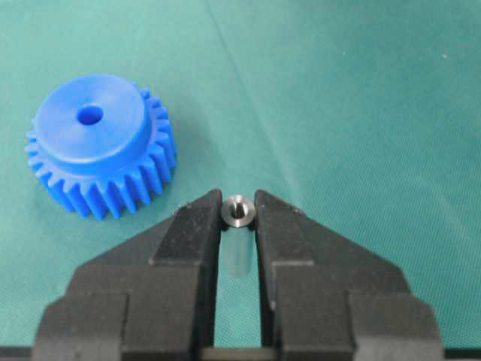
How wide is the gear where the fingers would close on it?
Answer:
77 millimeters
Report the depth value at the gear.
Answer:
246 millimeters
